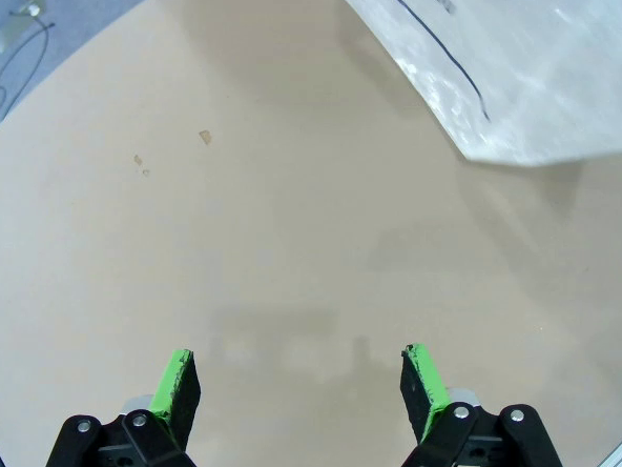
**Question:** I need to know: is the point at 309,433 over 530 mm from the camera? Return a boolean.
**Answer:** false

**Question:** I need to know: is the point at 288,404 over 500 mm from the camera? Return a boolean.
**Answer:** false

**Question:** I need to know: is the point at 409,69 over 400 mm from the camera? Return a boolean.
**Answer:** false

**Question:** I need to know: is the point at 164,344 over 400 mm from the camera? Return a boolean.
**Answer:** false

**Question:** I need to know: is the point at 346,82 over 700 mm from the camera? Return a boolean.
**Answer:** false

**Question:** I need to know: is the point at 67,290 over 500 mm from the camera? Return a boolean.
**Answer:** false

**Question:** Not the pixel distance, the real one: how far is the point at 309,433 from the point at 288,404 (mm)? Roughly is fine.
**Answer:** 25 mm

